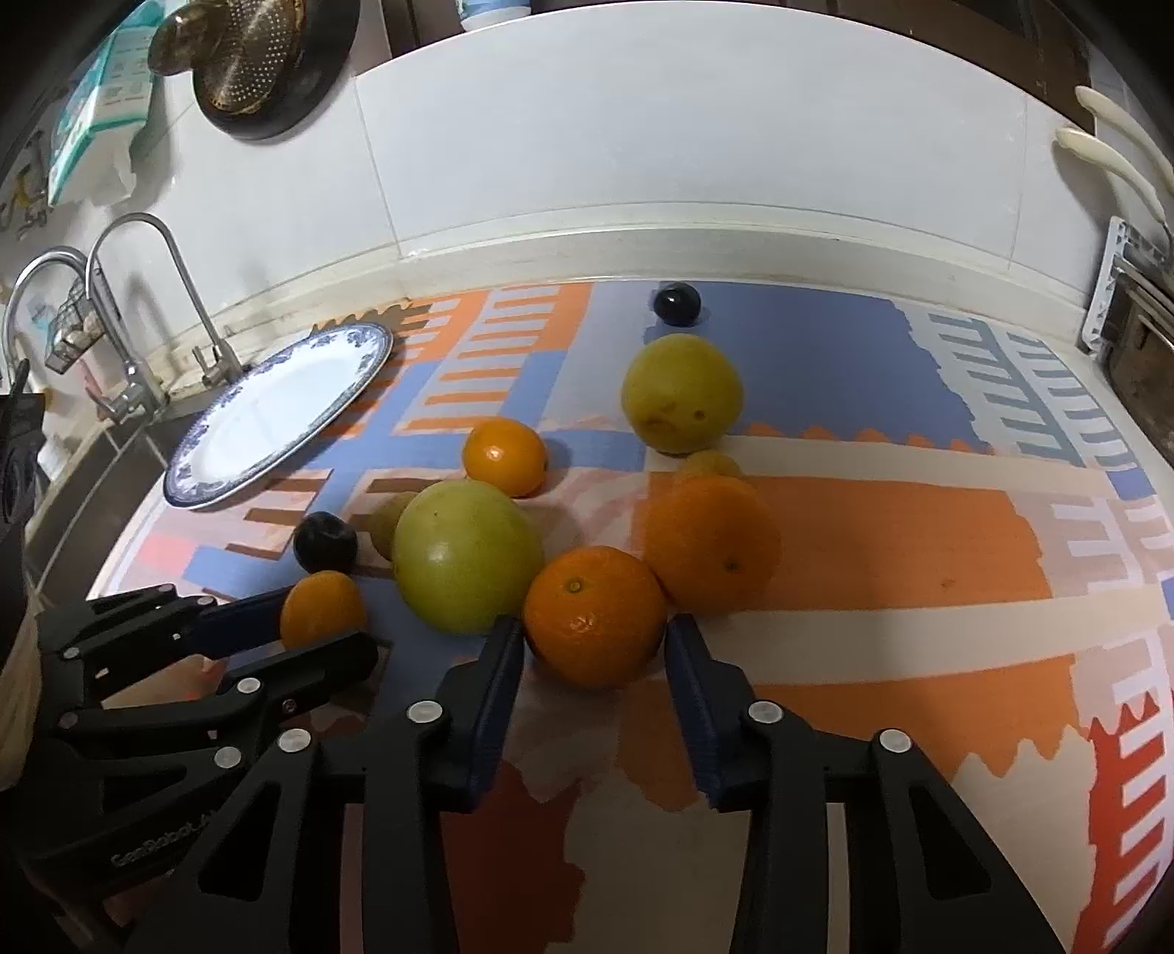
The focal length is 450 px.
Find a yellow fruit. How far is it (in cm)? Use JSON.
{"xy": [706, 461], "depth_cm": 15.3}
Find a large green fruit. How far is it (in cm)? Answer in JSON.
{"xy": [467, 551], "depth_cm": 12.2}
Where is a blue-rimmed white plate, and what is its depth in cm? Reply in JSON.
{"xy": [299, 389], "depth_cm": 29.4}
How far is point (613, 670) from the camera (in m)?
0.110
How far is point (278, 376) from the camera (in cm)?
32.1
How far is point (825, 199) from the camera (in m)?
0.268
